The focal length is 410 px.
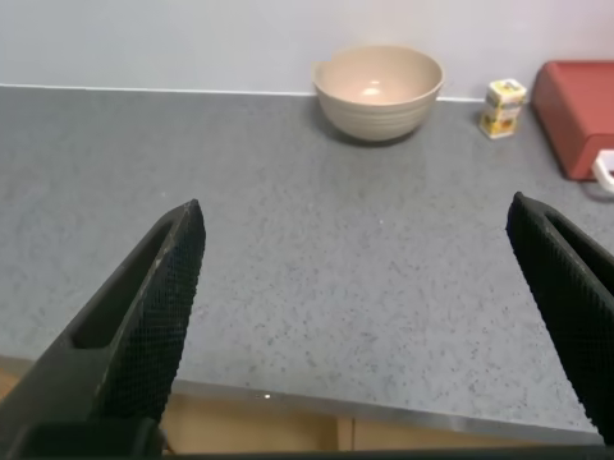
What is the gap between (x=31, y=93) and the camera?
0.852 m

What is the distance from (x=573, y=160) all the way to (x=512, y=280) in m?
0.215

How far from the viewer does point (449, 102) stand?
0.720 metres

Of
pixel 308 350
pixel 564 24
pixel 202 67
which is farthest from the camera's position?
pixel 202 67

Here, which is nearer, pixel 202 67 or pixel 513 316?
pixel 513 316

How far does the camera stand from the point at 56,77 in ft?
2.779

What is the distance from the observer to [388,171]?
0.600 meters

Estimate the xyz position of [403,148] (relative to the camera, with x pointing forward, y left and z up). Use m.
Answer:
(0.637, -0.151, 0.126)

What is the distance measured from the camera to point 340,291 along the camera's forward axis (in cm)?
46.2

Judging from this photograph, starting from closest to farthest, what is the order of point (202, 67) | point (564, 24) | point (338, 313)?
point (338, 313), point (564, 24), point (202, 67)

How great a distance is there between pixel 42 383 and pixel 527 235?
0.376 ft

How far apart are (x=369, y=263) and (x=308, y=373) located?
0.491 feet

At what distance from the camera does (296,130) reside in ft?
2.272

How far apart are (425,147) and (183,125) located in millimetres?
412

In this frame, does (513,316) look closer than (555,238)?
No

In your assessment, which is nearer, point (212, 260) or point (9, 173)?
point (212, 260)

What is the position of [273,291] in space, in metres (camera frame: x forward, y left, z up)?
(0.469, 0.037, -0.070)

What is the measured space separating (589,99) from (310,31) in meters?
0.441

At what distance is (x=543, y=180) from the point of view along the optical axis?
56.3cm

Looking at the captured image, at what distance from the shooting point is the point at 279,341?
42.6 centimetres

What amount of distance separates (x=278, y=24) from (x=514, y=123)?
1.369 feet

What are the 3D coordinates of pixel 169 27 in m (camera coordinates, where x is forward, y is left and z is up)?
(0.732, 0.241, 0.357)

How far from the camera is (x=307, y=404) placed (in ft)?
1.279
